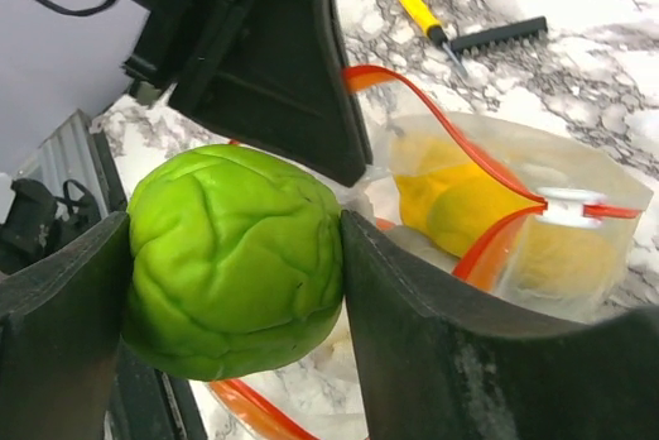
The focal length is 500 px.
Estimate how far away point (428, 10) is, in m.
0.480
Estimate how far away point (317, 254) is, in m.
0.127
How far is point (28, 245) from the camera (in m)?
0.490
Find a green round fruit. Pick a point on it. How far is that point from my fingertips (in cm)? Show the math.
Where the fingertips would meet: at (238, 222), depth ≈ 14.9 cm
Green round fruit: at (236, 290), depth ≈ 11.6 cm
Forward = object depth − fingertip depth = 11.6 − 14.9 = -3.3 cm
Right of the fingertips ≈ 0.1 cm
Down from the fingertips ≈ 1.1 cm
Total distance = √(forward² + right² + down²) = √((-3.3)² + 0.1² + 1.1²) = 3.5 cm
